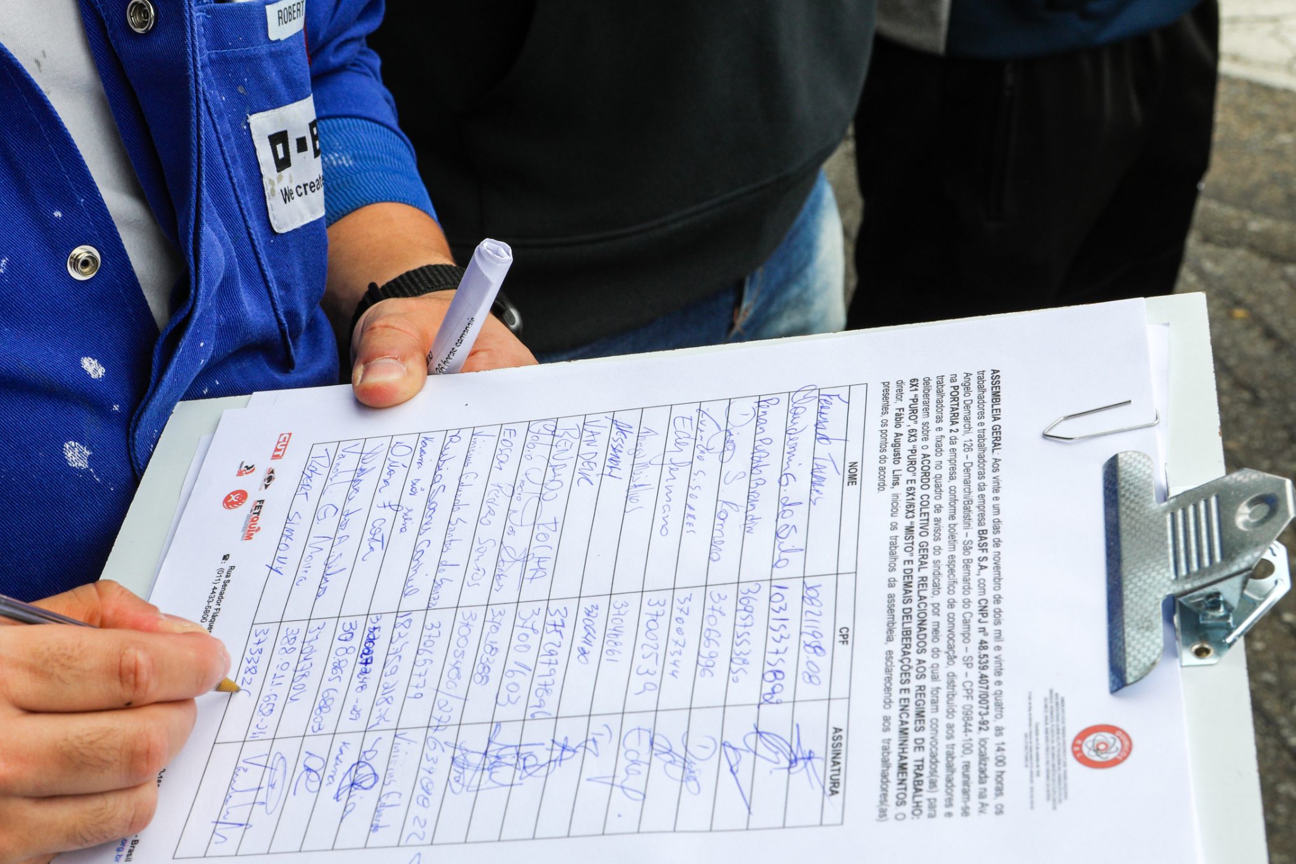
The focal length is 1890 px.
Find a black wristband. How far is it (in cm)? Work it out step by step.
Location: (426, 286)
Opposite edges: (368, 288), (518, 310)
Size in the image = sqrt((518 - 368)^2 + (310 - 288)^2) = 152 px
True size: about 5.3 cm
Depth = focal length * true size / size in the image = 1890 * 5.3 / 152 = 65.9 cm
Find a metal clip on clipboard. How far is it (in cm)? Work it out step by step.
Location: (1190, 561)
Opposite edges: (1109, 687), (1251, 470)
Size in the image = sqrt((1251 - 1109)^2 + (687 - 470)^2) = 259 px
True size: about 6.3 cm
Depth = focal length * true size / size in the image = 1890 * 6.3 / 259 = 46.0 cm
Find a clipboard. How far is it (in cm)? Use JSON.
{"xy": [1206, 721], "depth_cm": 44.5}
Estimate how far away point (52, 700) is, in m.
0.472
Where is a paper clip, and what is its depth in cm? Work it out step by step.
Location: (1095, 433)
Opposite edges: (1041, 432), (1158, 415)
Size in the image = sqrt((1158 - 1041)^2 + (432 - 415)^2) = 118 px
True size: about 3.2 cm
Depth = focal length * true size / size in the image = 1890 * 3.2 / 118 = 51.3 cm
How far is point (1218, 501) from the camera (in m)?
0.464
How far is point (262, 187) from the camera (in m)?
0.610
